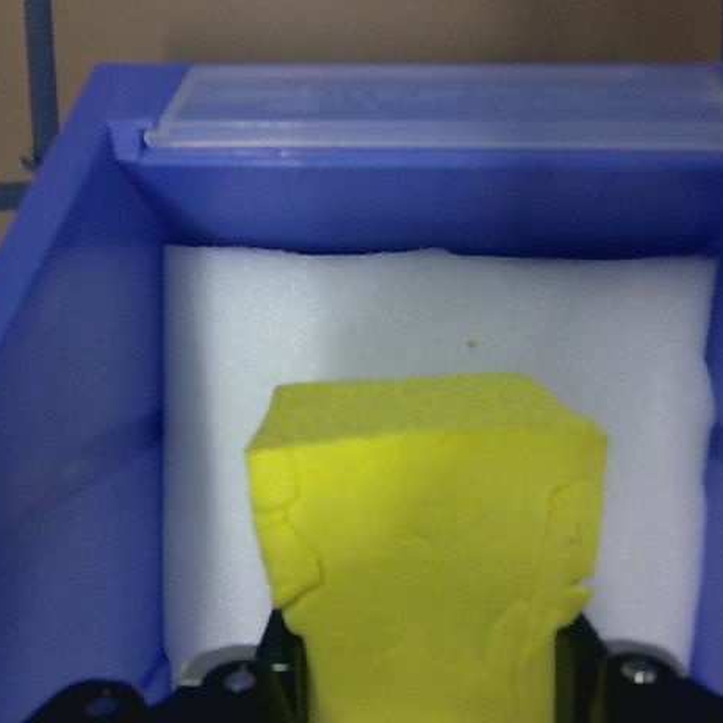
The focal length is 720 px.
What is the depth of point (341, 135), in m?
0.19
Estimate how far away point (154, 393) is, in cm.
22.2
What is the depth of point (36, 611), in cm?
16.2
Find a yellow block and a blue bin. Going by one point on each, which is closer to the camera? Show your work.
Yellow block: at (428, 507), depth ≈ 12.0 cm
Blue bin: at (24, 449), depth ≈ 15.4 cm
Compare the depths: 12.0 < 15.4
Closer: yellow block
